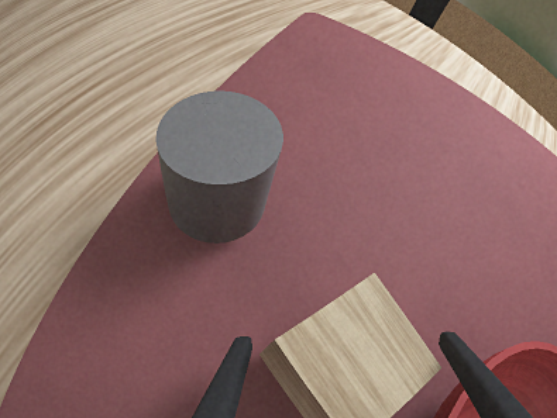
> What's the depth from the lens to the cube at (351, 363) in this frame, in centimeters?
It's 8.3 cm away.
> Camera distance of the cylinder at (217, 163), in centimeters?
Roughly 10.2 cm from the viewpoint.
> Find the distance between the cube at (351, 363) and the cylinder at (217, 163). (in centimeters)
~7.0 cm
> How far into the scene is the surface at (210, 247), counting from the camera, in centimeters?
Maybe 13.2 cm.
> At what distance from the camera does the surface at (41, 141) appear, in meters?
It's roughly 0.146 m from the lens.
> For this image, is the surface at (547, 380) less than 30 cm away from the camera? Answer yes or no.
yes
